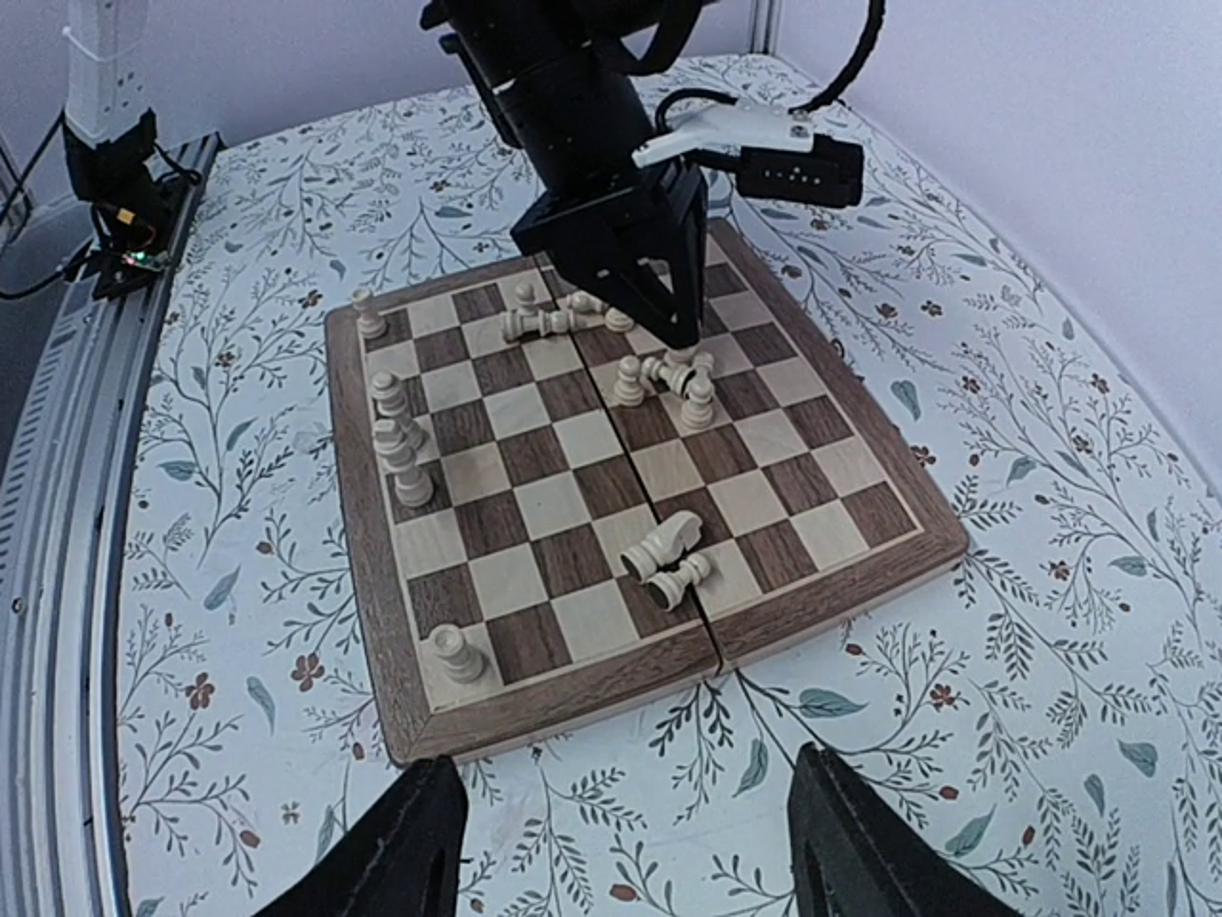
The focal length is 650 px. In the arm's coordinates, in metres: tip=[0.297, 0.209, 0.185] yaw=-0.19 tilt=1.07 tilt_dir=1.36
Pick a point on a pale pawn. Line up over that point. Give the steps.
Pale pawn: pixel (631, 392)
Going straight down, the gripper lands at: (612, 837)
Gap right in the image ≈ 0.013 m
Gap up in the image ≈ 0.209 m
Image right, in the arm's axes = (cos(yaw), sin(yaw)) = (cos(-0.19), sin(-0.19)) = (0.982, -0.189)
Image up, in the arm's axes = (-sin(yaw), cos(yaw)) = (0.189, 0.982)
Move = gap right * image right + gap up * image up = 0.013 * (0.982, -0.189) + 0.209 * (0.189, 0.982) = (0.052, 0.203) m
Goal = tip + move = (0.297, 0.209) + (0.052, 0.203) = (0.349, 0.412) m
Distance to move = sqrt(0.052^2 + 0.203^2) = 0.210 m
Lined up before moving (within 0.02 m)? 0.210 >= 0.02, so no
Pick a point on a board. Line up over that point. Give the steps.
Board: pixel (808, 491)
Going straight down, the gripper lands at: (612, 837)
Gap right in the image ≈ 0.098 m
Gap up in the image ≈ 0.152 m
Image right, in the arm's axes = (cos(yaw), sin(yaw)) = (cos(-0.19), sin(-0.19)) = (0.982, -0.189)
Image up, in the arm's axes = (-sin(yaw), cos(yaw)) = (0.189, 0.982)
Move = gap right * image right + gap up * image up = 0.098 * (0.982, -0.189) + 0.152 * (0.189, 0.982) = (0.125, 0.131) m
Goal = tip + move = (0.297, 0.209) + (0.125, 0.131) = (0.422, 0.340) m
Distance to move = sqrt(0.125^2 + 0.131^2) = 0.181 m
Lined up before moving (within 0.02 m)? 0.181 >= 0.02, so no
